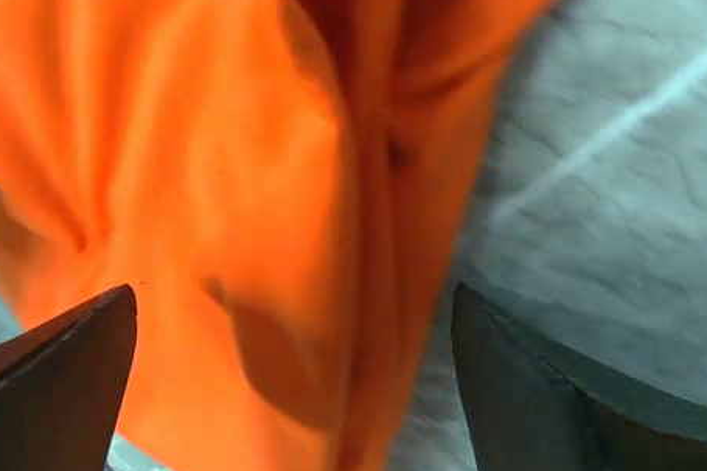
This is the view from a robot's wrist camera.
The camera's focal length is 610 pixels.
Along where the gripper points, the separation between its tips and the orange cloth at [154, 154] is 3.3 centimetres.
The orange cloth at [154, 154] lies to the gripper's left.
